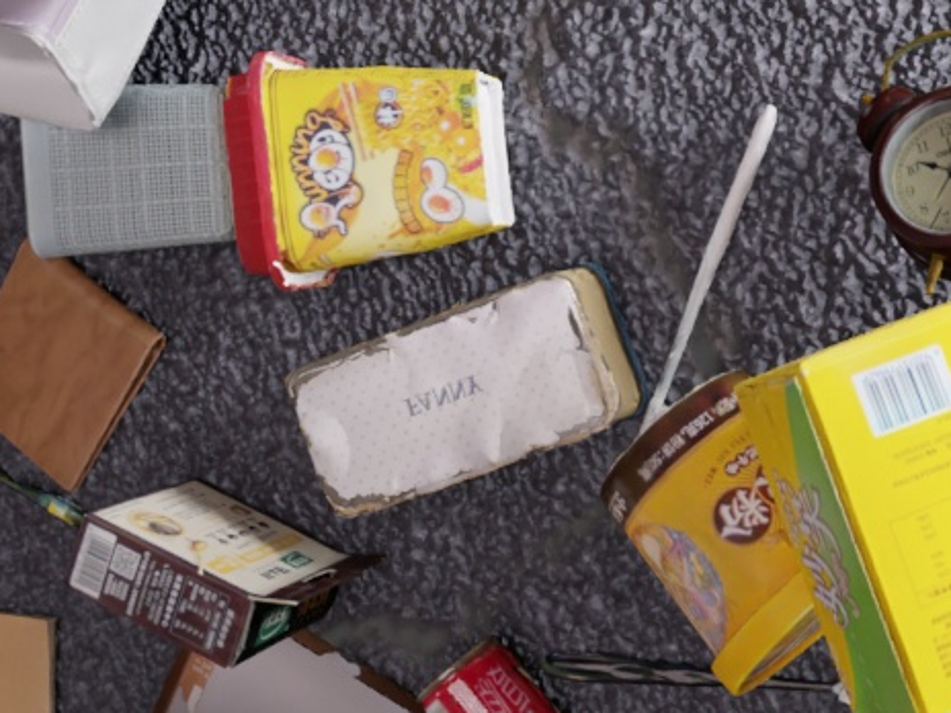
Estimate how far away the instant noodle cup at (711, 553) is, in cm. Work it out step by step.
Edges: (659, 415), (808, 648)
Actual span parallel to the image plane ≈ 13.0 cm
Apparent span = sqrt((808 - 659)^2 + (648 - 415)^2) = 277 px
Focal length ≈ 1880 px
Distance from the camera = focal length * actual span / apparent span = 1880 * 13.0 / 277 = 88.2 cm
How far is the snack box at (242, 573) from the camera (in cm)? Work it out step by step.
Edges: (83, 516), (322, 615)
Actual span parallel to the image plane ≈ 13.5 cm
Apparent span = sqrt((322 - 83)^2 + (615 - 516)^2) = 259 px
Distance from the camera = focal length * actual span / apparent span = 1880 * 13.5 / 259 = 98.0 cm
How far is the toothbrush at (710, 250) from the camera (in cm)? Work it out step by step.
Edges: (771, 104), (643, 431)
Actual span parallel to the image plane ≈ 17.2 cm
Apparent span = sqrt((771 - 643)^2 + (431 - 104)^2) = 351 px
Distance from the camera = focal length * actual span / apparent span = 1880 * 17.2 / 351 = 92.1 cm
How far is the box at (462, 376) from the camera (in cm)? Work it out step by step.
Edges: (307, 453), (624, 339)
Actual span parallel to the image plane ≈ 17.0 cm
Apparent span = sqrt((624 - 307)^2 + (453 - 339)^2) = 337 px
Distance from the camera = focal length * actual span / apparent span = 1880 * 17.0 / 337 = 94.8 cm
